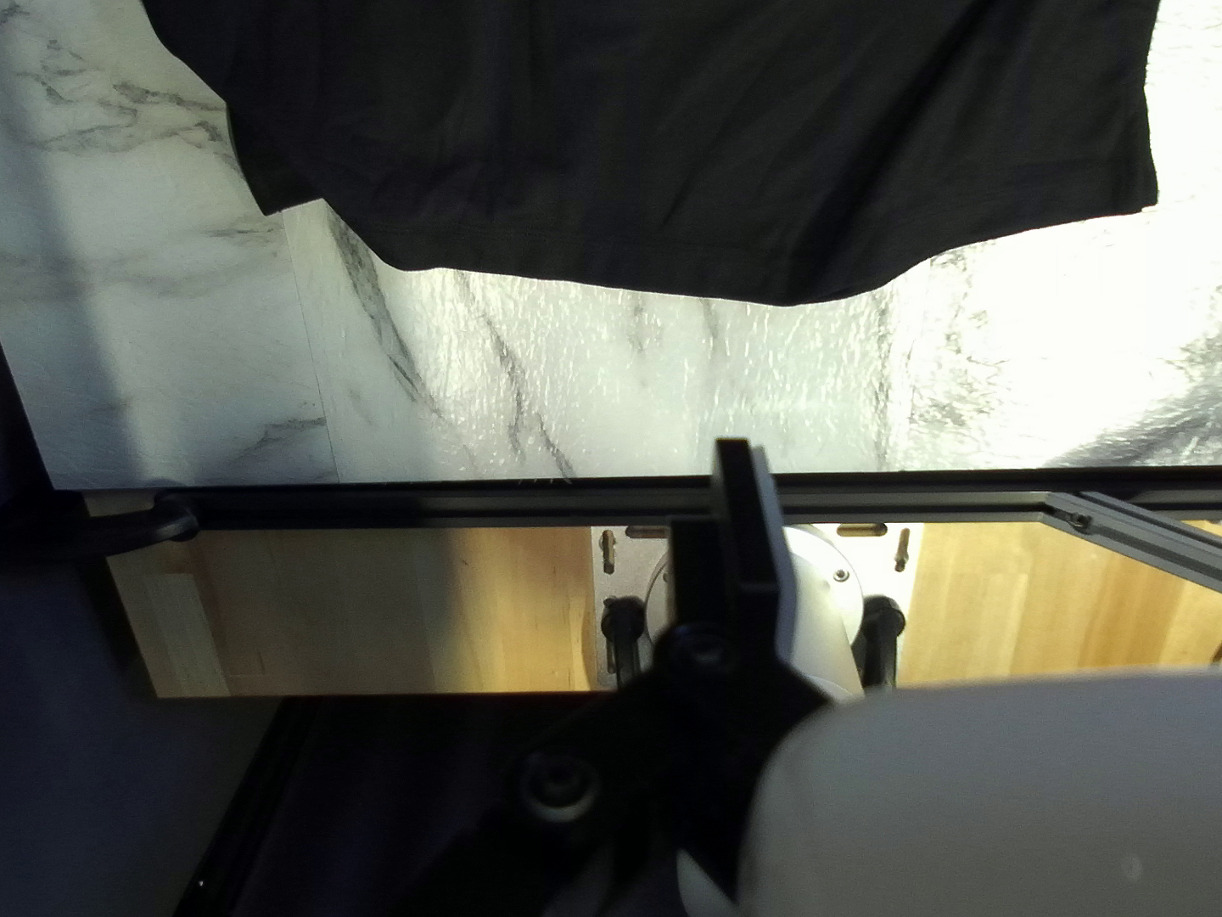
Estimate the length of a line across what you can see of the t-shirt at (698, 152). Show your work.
True size ≈ 40.1 cm
Edge pixels: (238, 152), (1150, 152)
Apparent size = 1150 - 238 = 912 px
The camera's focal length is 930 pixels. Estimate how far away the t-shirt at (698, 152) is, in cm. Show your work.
Depth = focal length × true size / apparent size = 930 × 40.1 / 912 = 40.9 cm
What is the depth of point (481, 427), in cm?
49.0
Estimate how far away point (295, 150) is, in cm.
40.1
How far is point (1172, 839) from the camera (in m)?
0.07
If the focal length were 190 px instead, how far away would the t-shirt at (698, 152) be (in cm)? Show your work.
Depth = focal length × true size / apparent size = 190 × 40.1 / 912 = 8.4 cm
